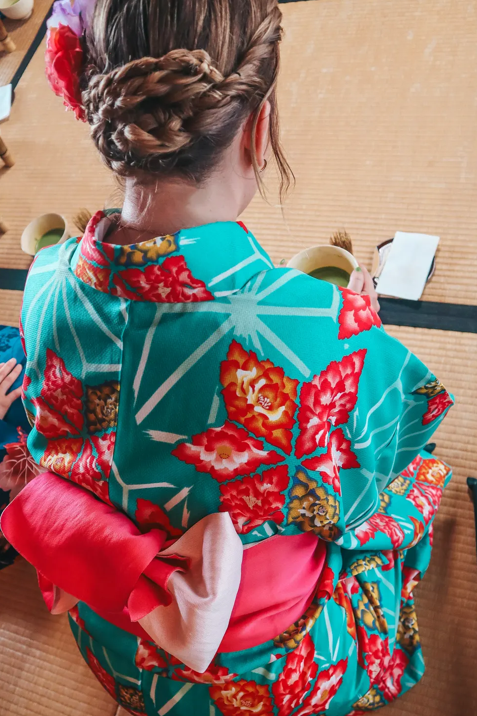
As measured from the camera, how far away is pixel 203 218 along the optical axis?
0.82 meters

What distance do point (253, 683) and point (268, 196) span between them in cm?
154

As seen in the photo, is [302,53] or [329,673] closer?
[329,673]

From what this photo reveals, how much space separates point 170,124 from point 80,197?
167cm

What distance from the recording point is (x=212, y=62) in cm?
71

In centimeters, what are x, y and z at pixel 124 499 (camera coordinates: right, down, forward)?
(-17, 21, 87)

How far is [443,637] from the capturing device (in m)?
1.32

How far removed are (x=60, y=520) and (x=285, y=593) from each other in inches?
15.0

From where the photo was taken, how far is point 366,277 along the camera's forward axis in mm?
1369

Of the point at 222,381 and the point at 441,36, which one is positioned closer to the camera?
the point at 222,381

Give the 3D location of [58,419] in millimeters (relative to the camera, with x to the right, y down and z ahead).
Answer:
(-282, 96, 940)

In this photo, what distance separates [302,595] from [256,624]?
10 centimetres

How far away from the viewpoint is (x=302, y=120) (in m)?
2.12

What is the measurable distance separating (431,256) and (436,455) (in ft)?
1.96

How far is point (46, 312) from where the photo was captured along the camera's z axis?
902 millimetres

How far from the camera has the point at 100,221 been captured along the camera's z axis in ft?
2.89

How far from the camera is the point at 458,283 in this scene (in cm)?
169

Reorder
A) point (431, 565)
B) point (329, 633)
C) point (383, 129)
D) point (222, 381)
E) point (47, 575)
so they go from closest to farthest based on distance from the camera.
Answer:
point (222, 381), point (47, 575), point (329, 633), point (431, 565), point (383, 129)

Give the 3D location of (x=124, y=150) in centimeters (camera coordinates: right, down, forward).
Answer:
(-14, -26, 75)

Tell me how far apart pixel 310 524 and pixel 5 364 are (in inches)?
38.2

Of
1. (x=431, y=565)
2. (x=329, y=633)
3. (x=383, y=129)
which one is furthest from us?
(x=383, y=129)

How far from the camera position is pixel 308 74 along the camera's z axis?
221 cm

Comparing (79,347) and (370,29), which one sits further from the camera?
(370,29)
